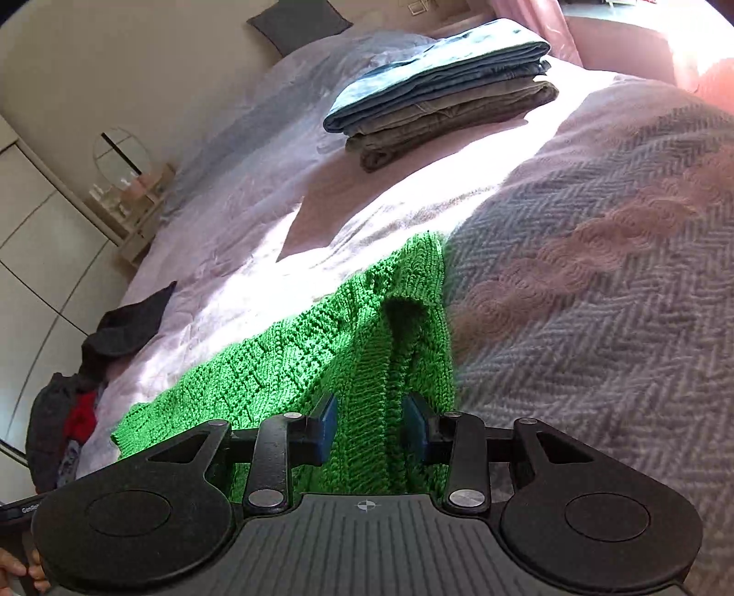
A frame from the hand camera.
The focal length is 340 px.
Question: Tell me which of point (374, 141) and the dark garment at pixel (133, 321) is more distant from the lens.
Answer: dark garment at pixel (133, 321)

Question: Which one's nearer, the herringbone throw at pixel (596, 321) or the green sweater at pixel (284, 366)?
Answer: herringbone throw

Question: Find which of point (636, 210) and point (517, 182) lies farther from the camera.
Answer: point (517, 182)

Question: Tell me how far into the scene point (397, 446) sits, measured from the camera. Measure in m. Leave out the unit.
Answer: 0.156

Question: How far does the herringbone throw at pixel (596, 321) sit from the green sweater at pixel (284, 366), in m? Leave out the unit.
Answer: 0.215

